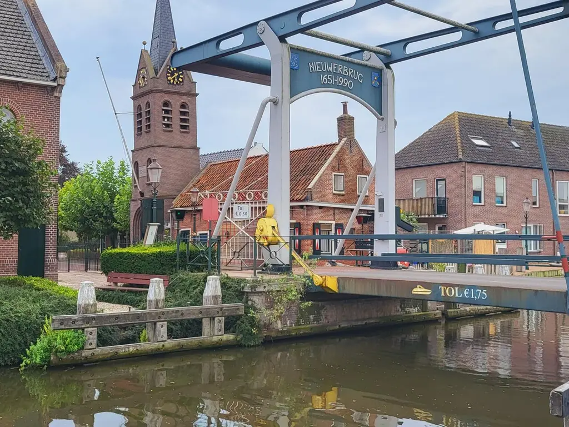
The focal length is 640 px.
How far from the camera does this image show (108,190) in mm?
42062

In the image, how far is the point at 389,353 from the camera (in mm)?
13969

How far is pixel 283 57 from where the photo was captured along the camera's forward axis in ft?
49.7

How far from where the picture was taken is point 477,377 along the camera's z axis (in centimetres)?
1186

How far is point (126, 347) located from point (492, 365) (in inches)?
289

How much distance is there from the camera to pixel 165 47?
1294 inches

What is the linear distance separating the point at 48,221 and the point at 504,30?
38.8 ft

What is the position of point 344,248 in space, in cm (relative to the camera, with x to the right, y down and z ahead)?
(200, 116, 2131)

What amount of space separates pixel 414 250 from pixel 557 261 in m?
15.1

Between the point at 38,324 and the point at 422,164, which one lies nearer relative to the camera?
the point at 38,324

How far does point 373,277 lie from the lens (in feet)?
44.6

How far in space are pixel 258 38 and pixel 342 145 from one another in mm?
10220

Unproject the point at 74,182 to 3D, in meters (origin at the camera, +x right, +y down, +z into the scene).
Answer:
(-14.45, -2.12, 43.72)

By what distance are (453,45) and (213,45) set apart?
613 cm

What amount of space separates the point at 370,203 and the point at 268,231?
11.9 m

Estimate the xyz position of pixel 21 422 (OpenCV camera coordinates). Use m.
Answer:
(-3.62, 2.88, 8.78)

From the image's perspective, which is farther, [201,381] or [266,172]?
[266,172]

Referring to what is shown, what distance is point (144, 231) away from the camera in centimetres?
2261

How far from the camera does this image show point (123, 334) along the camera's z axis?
12859 millimetres

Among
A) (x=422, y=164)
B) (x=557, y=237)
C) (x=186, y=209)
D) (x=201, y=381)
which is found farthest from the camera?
(x=422, y=164)

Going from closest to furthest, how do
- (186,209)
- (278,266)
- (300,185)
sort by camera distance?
(278,266) < (300,185) < (186,209)

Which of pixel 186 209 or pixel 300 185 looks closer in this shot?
pixel 300 185

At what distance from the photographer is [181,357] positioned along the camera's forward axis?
12867 millimetres
